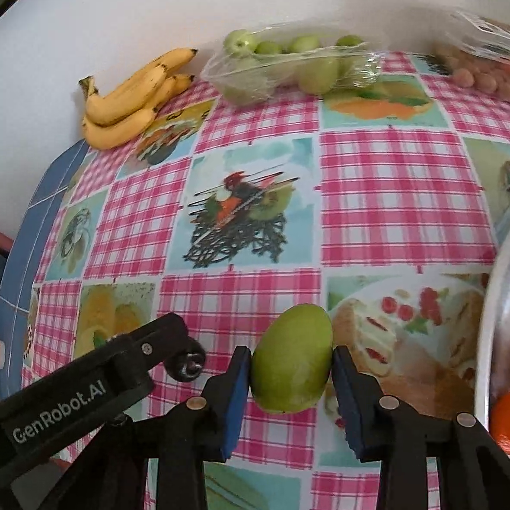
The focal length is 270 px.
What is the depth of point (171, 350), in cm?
12.1
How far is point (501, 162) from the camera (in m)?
0.15
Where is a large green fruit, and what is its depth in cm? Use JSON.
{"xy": [291, 359], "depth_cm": 10.7}
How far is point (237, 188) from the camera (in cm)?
20.3
